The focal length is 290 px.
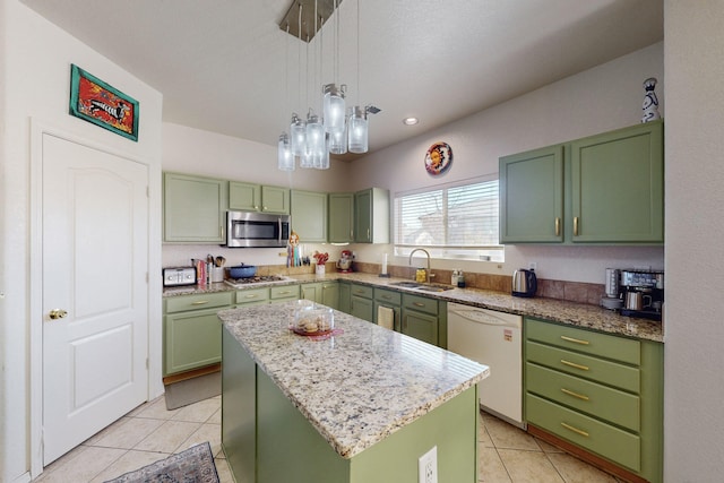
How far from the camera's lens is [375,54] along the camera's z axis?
2.12m

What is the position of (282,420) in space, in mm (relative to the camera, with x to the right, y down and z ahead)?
(-294, 660, 1055)

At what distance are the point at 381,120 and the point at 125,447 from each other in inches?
144

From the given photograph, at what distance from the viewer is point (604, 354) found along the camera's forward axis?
5.66ft

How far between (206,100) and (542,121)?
3.18 m

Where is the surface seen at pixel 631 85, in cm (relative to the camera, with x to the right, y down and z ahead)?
(198, -115, 210)

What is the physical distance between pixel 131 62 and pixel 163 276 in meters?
1.97

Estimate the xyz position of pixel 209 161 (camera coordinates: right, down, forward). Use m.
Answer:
(-1.93, -1.02, 3.63)

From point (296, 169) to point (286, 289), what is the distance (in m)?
1.90

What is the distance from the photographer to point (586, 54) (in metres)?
2.12

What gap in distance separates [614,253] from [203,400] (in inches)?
143

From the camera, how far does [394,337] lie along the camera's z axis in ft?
4.82

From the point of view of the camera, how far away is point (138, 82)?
8.10 feet

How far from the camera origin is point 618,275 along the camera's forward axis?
204cm

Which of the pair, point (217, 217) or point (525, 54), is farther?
point (217, 217)

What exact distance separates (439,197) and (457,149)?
1.92ft

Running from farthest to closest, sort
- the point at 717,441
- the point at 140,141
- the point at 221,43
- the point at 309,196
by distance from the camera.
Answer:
the point at 309,196, the point at 140,141, the point at 221,43, the point at 717,441

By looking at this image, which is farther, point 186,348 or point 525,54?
point 186,348

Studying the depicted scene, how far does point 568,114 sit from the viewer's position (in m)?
2.42

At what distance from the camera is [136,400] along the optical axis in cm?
245

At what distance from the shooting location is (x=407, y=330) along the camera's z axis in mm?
3021

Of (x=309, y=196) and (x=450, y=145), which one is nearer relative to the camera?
(x=450, y=145)

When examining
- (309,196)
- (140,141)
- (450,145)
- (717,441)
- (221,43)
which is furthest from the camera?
(309,196)
